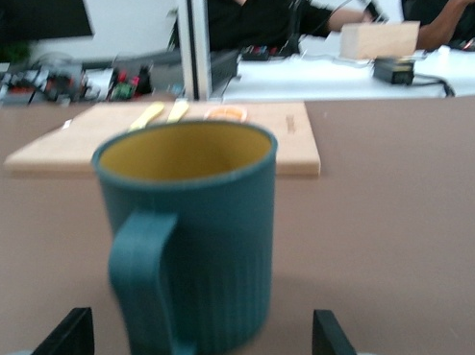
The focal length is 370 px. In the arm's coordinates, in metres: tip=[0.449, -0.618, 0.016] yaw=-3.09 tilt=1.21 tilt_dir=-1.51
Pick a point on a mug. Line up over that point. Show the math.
Mug: pixel (195, 243)
Where the gripper would land: (202, 330)
Gap right in the picture: about 0.001 m
Gap up in the picture: about -0.001 m
Picture right, in the arm's axes = (cos(yaw), sin(yaw)) = (cos(-3.09), sin(-3.09)) = (-0.999, -0.052)
Picture up, in the arm's axes = (-sin(yaw), cos(yaw)) = (0.052, -0.999)
Move = gap right * picture right + gap up * picture up = 0.001 * (-0.999, -0.052) + (-0.001) * (0.052, -0.999) = (-0.001, 0.001) m
Target = tip + move = (0.449, -0.618) + (-0.001, 0.001) = (0.448, -0.617) m
Distance to move = sqrt((-0.001)^2 + 0.001^2) = 0.001 m
Lined up already (within 0.02 m)? 0.001 < 0.02, so yes
